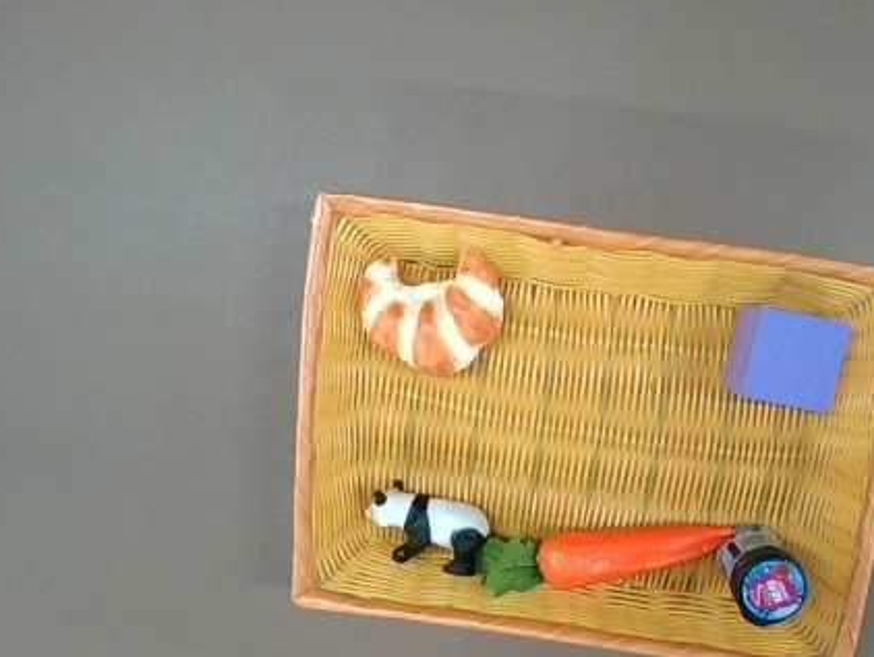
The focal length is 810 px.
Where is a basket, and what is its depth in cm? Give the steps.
Position in the image: (593, 417)
Endpoints: (561, 639), (616, 233)
Apparent size = √((616 - 561)² + (639 - 233)²) = 410 px
Physical size ≈ 27.6 cm
Depth = focal length · physical size / apparent size = 810 · 27.6 / 410 = 54.5 cm
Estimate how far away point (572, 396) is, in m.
0.593
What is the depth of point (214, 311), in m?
0.598
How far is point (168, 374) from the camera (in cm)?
60.5
